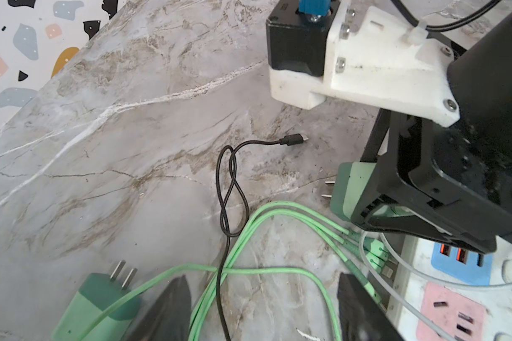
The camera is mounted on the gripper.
- What up/down adjustment of the end effector, in its own frame, centers it on the strip at (478, 312)?
[A] down 0.081 m [B] up 0.081 m
- A
- How far should the hand move laterally to line up with the strip at (478, 312)?
[A] left 0.129 m [B] right 0.129 m
- B
- i need the depth for the strip at (478, 312)
[A] 0.170 m [B] 0.061 m [C] 0.121 m [D] 0.086 m
- A
